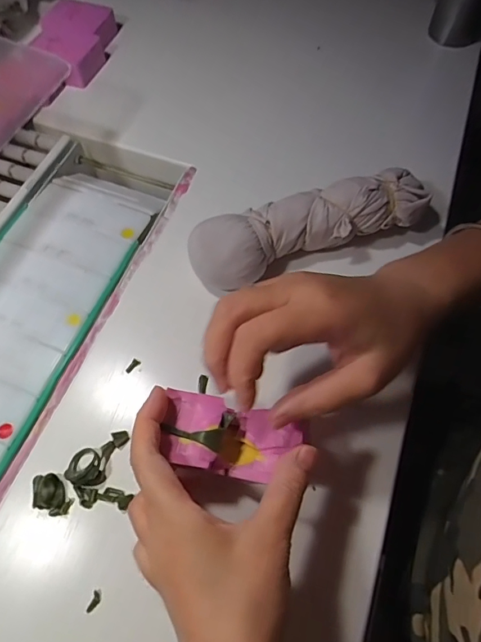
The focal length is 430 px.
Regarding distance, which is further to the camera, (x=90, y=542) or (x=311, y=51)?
(x=311, y=51)

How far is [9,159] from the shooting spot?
44.2cm

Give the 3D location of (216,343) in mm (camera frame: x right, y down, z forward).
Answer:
(-13, 12, 235)

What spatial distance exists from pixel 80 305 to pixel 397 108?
2.104 feet

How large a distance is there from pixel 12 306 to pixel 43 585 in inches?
9.15

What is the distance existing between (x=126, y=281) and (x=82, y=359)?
0.256 ft

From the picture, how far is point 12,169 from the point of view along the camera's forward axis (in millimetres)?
437

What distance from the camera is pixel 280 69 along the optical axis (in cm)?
67.9

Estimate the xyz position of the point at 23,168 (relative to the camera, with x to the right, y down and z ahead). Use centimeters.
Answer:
(-22.3, -15.7, 43.5)

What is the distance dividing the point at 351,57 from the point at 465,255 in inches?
18.73

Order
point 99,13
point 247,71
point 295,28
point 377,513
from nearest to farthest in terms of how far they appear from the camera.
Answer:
1. point 377,513
2. point 99,13
3. point 295,28
4. point 247,71

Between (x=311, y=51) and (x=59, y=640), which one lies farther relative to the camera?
(x=311, y=51)

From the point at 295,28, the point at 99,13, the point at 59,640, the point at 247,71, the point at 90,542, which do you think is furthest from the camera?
the point at 247,71

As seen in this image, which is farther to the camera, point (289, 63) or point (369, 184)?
point (289, 63)

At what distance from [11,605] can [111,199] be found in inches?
13.84

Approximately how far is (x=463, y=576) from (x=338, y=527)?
0.076 meters

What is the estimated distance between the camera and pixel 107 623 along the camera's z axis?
370 mm

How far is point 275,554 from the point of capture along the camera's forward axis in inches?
8.82

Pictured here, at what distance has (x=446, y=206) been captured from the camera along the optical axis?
1.416 ft

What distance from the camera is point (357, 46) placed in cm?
60.7

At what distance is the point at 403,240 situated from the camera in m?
0.406

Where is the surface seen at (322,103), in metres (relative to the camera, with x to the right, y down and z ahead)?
(0.140, -0.373, 0.729)

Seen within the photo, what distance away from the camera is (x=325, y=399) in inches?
9.37
